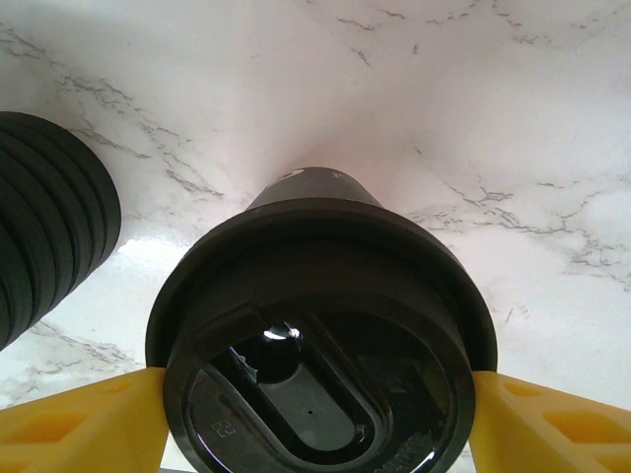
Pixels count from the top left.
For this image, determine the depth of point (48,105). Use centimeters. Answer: Around 18 centimetres.
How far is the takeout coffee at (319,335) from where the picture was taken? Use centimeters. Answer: Around 8 centimetres.
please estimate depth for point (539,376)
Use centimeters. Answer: Around 25 centimetres.
